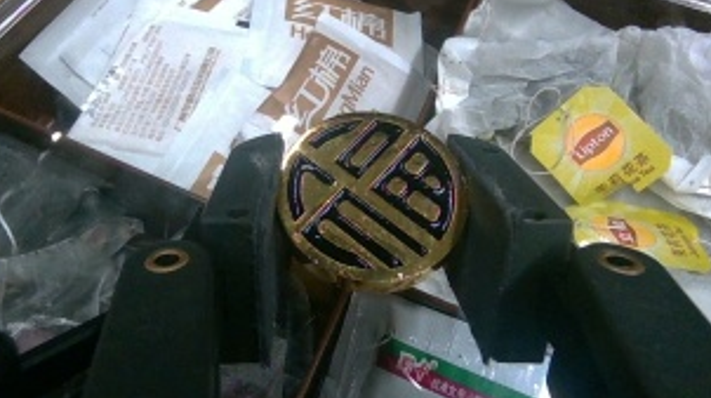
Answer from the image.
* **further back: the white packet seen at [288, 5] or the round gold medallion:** the white packet
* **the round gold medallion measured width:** 1.3 inches
